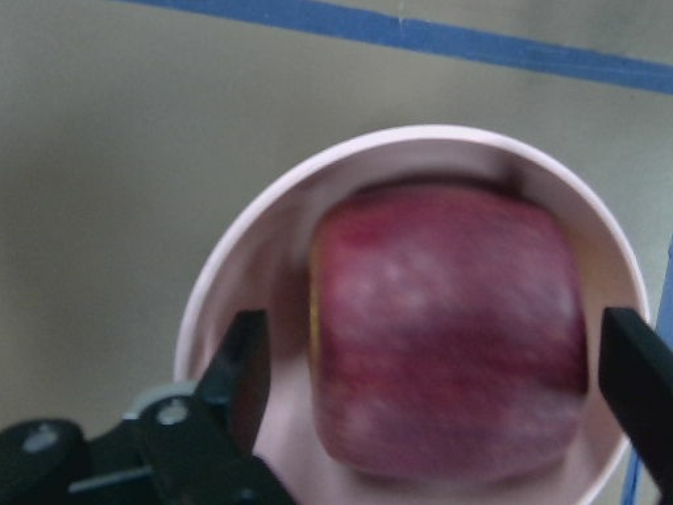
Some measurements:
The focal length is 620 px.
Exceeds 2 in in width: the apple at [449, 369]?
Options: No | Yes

Yes

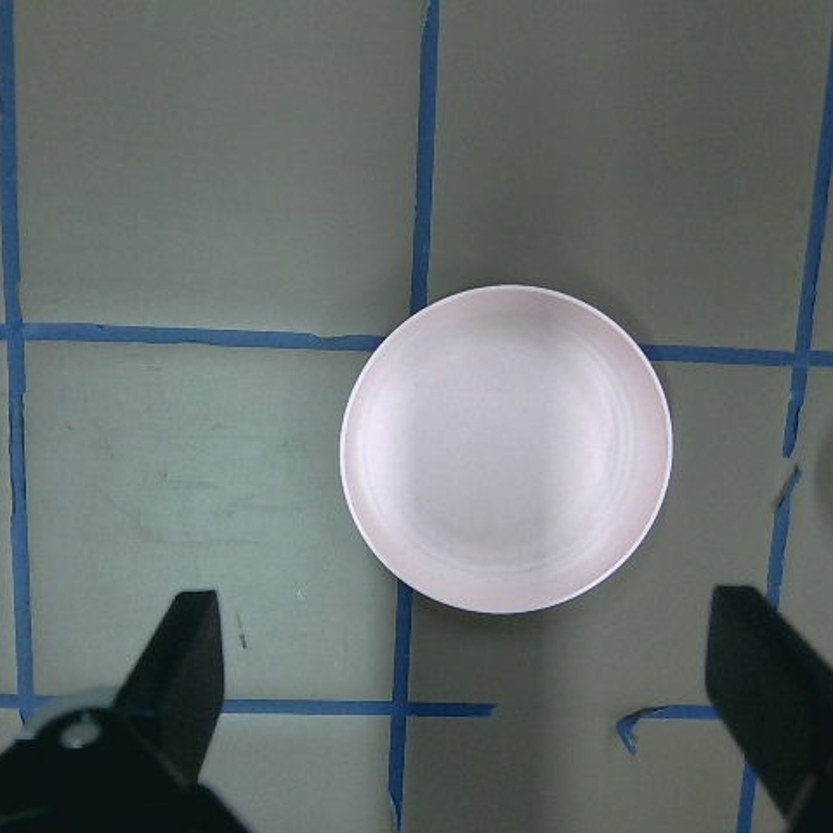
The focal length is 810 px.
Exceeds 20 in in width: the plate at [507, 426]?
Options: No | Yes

No

